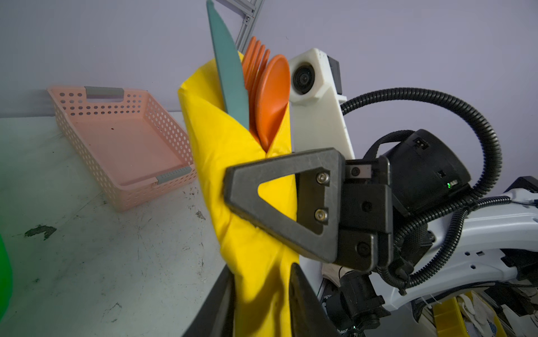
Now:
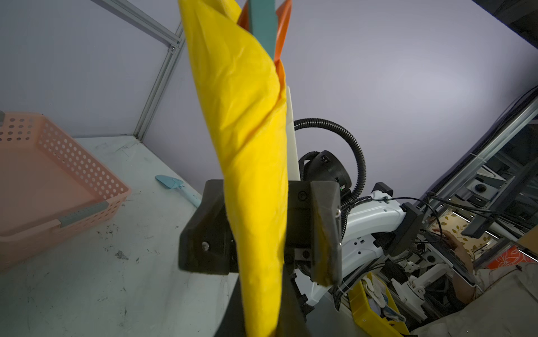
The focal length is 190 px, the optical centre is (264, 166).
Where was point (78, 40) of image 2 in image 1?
[170, 20]
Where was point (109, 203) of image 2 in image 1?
[192, 168]
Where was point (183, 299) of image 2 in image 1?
hidden
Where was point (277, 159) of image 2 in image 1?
moved
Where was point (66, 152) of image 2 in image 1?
[163, 123]
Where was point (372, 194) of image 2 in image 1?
[511, 193]
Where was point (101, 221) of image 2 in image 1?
[186, 183]
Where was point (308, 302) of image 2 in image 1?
[384, 306]
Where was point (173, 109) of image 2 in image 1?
hidden
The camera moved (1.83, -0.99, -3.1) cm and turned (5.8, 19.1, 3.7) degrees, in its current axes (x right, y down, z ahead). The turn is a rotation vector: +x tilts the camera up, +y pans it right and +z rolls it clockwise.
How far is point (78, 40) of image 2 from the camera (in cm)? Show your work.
Match in image 1: (170, 20)
Lens distortion: small, but non-square pixels can throw off triangulation
Depth by eye ~ 47.0 cm
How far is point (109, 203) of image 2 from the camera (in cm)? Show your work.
Match in image 1: (192, 168)
Lens distortion: small
With the camera's turn undone = (192, 168) rotated by (-5.8, -19.1, -3.7) degrees = (105, 198)
Disparity in y = 198 - 203 = -5 px, too small to triangulate
Depth by eye ~ 38.7 cm
